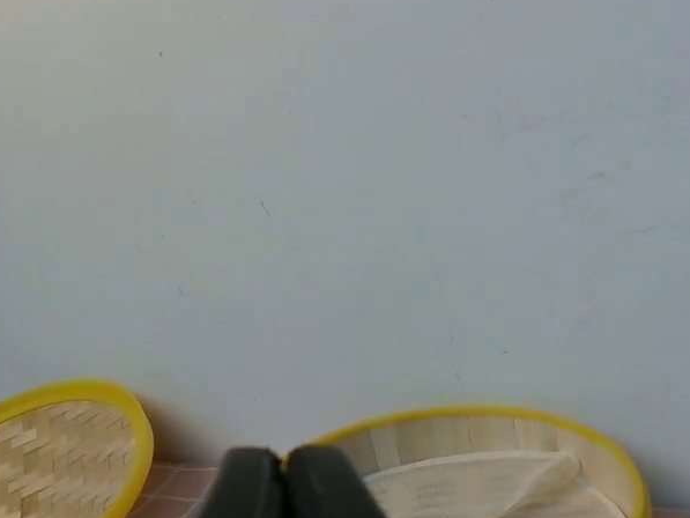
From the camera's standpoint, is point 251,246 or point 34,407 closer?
point 251,246

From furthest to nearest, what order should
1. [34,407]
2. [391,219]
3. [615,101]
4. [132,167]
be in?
[34,407] → [132,167] → [391,219] → [615,101]

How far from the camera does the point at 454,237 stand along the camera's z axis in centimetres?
72.0

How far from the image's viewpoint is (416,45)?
0.68 meters

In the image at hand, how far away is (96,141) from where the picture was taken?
829mm

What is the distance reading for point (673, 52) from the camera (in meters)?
0.61

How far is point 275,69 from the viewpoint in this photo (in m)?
0.73

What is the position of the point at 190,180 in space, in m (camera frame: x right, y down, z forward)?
(-0.119, -0.060, 0.802)

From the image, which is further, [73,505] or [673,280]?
[73,505]

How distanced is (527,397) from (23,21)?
48.1 centimetres

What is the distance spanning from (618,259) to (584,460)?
0.14 meters

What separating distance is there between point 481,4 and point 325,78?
0.12m

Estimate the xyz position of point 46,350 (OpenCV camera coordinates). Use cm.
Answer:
(-27.6, 8.5, 95.1)

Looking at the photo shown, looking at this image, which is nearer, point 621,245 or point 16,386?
point 621,245

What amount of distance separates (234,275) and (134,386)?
17.2 cm

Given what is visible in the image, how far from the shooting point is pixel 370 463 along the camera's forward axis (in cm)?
77.8

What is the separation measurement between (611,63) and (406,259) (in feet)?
0.65

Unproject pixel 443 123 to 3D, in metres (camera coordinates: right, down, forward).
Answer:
(0.063, -0.088, 0.690)

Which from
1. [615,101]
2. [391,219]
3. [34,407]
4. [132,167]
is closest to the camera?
[615,101]

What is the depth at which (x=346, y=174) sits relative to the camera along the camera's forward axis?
73.8 cm

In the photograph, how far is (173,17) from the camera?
75.1cm

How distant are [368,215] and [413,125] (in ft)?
0.25

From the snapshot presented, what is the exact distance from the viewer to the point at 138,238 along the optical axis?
2.782 feet
